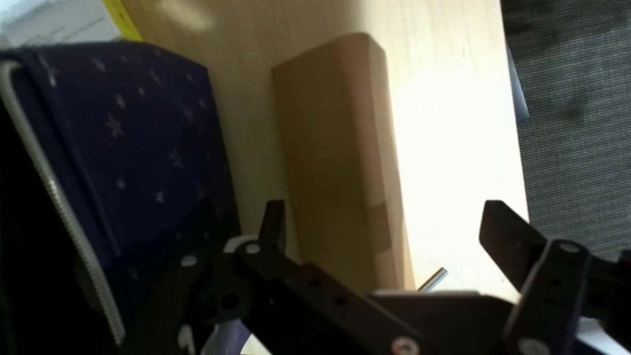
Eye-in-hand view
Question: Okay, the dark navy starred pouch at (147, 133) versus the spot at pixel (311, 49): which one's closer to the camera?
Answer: The dark navy starred pouch at (147, 133)

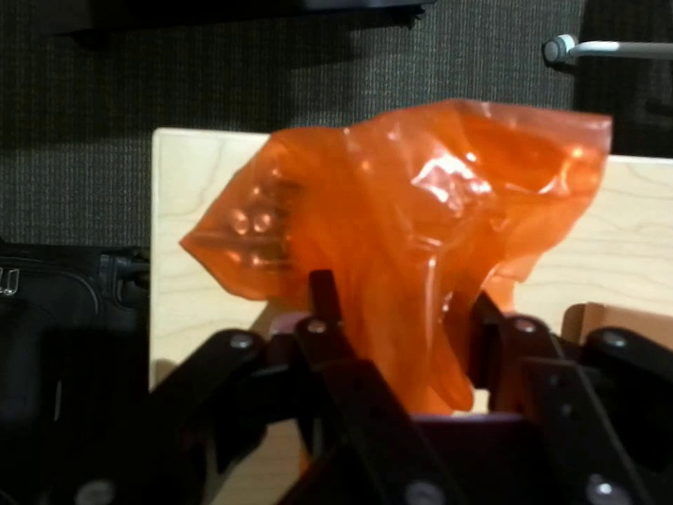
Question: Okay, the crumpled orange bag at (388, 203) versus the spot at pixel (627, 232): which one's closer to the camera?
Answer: The crumpled orange bag at (388, 203)

